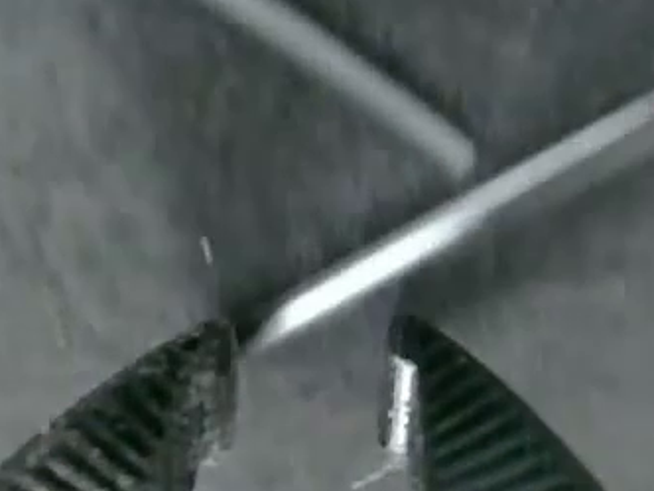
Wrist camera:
Operator: What's the z-distance of the surface at (621, 6) from the camera in cm? Round it. Say it as you would aloud.
Robot: Nine centimetres
Operator: How far off is the surface at (621, 6) from the surface at (294, 428) in cm? Round it. Say it as you would aloud.
Robot: Eight centimetres
Operator: Estimate depth: the surface at (503, 12). Report lengths in cm. Round it. Say it as you would aloud.
Robot: Nine centimetres
Operator: Estimate depth: the surface at (564, 393). Report lengths in cm. Round it. Say it as you would aloud.
Robot: Fourteen centimetres
Operator: camera to the surface at (432, 22) distance pls
Report lengths in cm. Round it. Say it as you would aloud.
Robot: Nine centimetres
Operator: What's the depth to the surface at (294, 428) in cm? Round it. Say it as you would aloud.
Robot: Fourteen centimetres
